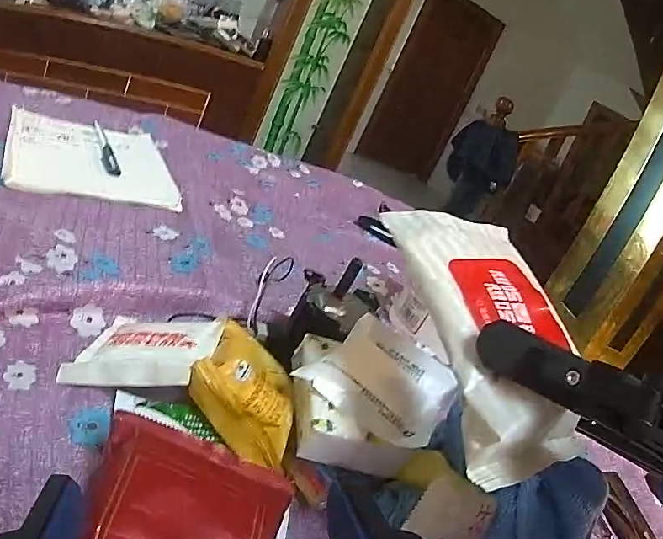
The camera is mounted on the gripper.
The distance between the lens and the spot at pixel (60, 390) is 231 millimetres.
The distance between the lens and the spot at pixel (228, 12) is 1234 millimetres.
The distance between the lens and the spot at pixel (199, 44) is 1121 millimetres.
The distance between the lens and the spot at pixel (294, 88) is 1424 millimetres.
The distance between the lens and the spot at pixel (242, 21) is 1245 millimetres.
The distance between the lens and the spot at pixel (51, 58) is 988 millimetres.
